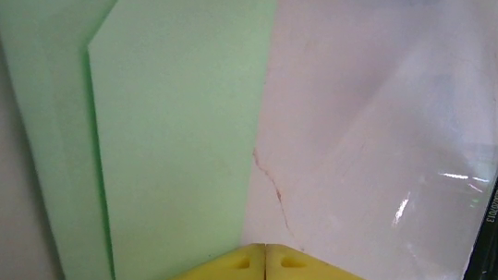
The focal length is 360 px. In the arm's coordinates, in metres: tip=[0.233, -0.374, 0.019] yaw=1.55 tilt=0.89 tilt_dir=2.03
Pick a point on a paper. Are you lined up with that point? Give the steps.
Paper: at (185, 120)
Going straight down, the gripper lands at: (247, 257)
Gap right in the image: about -0.020 m
Gap up in the image: about 0.039 m
Image right, in the arm's axes = (cos(yaw), sin(yaw)) = (cos(1.55), sin(1.55)) = (0.021, 1.000)
Image up, in the arm's axes = (-sin(yaw), cos(yaw)) = (-1.000, 0.021)
Move = gap right * image right + gap up * image up = -0.020 * (0.021, 1.000) + 0.039 * (-1.000, 0.021) = (-0.039, -0.019) m
New position = tip + move = (0.233, -0.374) + (-0.039, -0.019) = (0.194, -0.393) m
Length of the move = sqrt((-0.039)^2 + (-0.019)^2) = 0.043 m
Lined up (within 0.02 m)? 0.043 >= 0.02, so no
